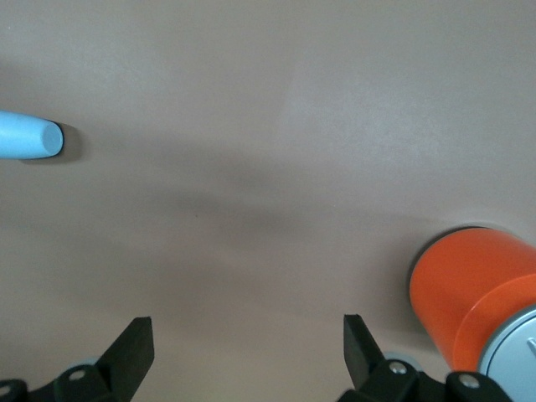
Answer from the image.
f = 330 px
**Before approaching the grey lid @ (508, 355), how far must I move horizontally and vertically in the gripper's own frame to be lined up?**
9.0in right; 3.7in down

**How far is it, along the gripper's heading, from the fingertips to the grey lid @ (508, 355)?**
4.5in

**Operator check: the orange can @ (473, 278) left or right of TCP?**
right

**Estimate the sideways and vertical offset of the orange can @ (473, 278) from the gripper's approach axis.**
9.2in right; 1.8in down

